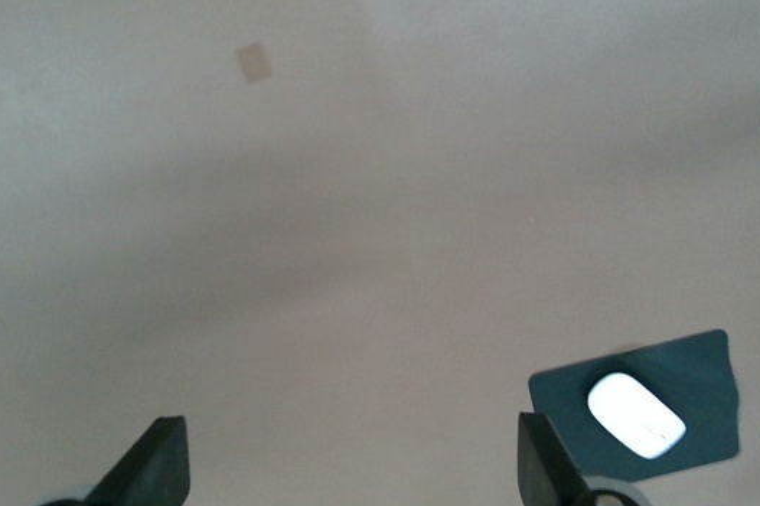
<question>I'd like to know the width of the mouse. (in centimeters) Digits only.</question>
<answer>5.6</answer>
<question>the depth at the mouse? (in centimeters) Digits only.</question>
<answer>55.3</answer>
